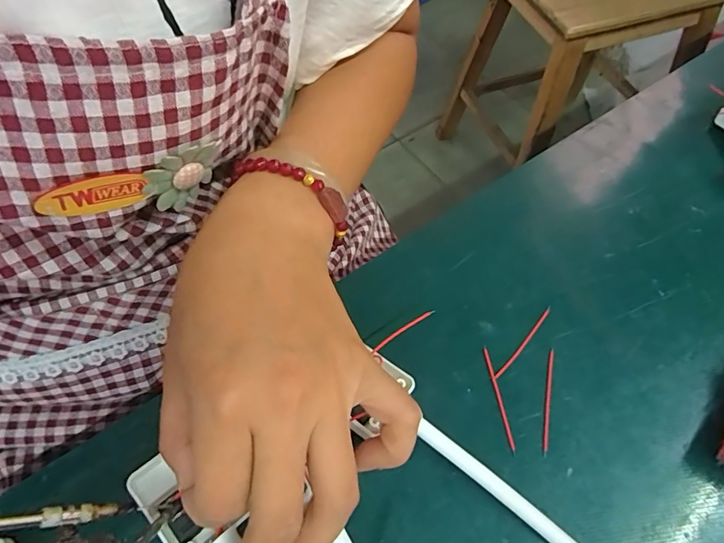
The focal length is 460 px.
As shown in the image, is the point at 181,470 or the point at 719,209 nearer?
the point at 181,470

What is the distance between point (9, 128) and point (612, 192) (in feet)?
1.083

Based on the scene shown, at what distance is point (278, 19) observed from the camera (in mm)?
194

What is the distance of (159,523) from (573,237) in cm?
27.1

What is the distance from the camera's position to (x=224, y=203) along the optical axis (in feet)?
0.657

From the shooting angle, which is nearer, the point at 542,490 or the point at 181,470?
the point at 181,470

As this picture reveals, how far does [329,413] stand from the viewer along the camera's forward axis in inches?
6.73

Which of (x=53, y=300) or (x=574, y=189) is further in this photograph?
(x=574, y=189)

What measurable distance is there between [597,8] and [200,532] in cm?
94.6

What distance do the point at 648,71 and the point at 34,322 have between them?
1.530 m

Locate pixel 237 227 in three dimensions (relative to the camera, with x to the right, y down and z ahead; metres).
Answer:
(-0.052, -0.018, 0.192)

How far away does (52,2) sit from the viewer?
14.8 centimetres

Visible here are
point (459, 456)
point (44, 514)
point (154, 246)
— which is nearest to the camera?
point (44, 514)

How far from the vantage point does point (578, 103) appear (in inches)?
52.23

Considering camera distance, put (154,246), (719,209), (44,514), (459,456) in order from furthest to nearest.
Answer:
1. (719,209)
2. (154,246)
3. (459,456)
4. (44,514)

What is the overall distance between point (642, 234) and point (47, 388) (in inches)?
15.41

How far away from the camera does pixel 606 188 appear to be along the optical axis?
0.313 meters

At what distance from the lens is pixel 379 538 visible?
0.209 m

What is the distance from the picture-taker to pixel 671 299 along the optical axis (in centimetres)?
26.8

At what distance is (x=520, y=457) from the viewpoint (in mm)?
225

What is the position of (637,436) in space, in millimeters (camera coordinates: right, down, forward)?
(141, 84, 231)

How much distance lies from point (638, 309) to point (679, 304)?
0.026m

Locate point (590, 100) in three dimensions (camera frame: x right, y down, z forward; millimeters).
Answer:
(665, -496, 1310)
